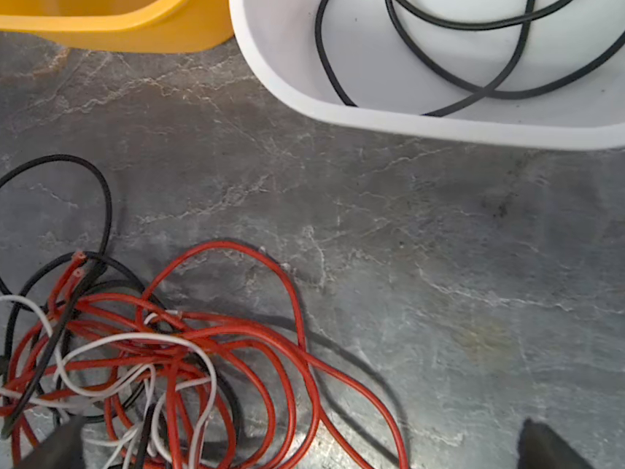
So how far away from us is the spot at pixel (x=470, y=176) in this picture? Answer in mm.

Roughly 209 mm from the viewpoint.

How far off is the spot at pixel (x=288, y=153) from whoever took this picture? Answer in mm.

Approximately 231 mm.

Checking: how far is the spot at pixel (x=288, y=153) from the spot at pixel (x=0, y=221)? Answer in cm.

It comes to 17.9 cm.

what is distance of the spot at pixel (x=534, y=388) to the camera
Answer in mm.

205 mm, roughly.

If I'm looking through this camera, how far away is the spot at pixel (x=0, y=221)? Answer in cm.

Depth: 28.0 cm.

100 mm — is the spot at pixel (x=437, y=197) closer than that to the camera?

no

